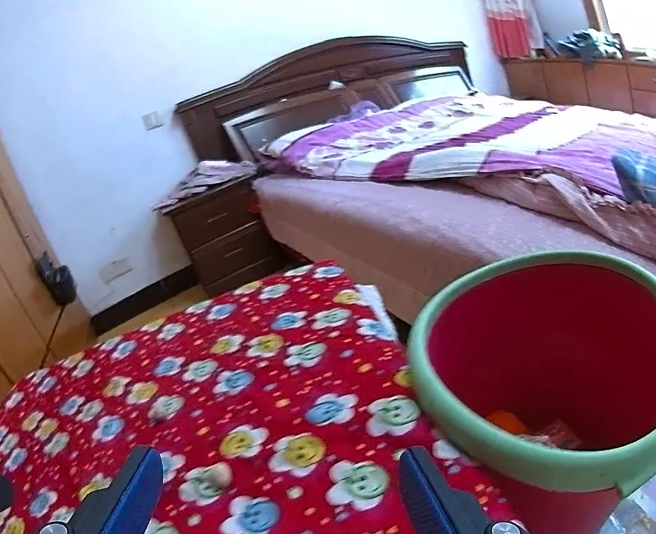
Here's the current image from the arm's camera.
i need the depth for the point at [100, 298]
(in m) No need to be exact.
Roughly 1.9 m.
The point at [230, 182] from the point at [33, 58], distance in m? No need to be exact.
Somewhere around 1.3 m.
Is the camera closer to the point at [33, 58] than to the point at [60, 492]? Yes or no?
no
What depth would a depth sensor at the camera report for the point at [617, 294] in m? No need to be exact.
Maybe 0.3 m.
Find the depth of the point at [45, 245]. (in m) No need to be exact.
Depth: 1.6 m.
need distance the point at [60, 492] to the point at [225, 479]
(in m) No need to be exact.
About 0.2 m apart.
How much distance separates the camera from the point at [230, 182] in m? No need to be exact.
Roughly 1.8 m from the viewpoint.
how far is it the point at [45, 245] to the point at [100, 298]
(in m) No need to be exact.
Looks like 0.5 m.
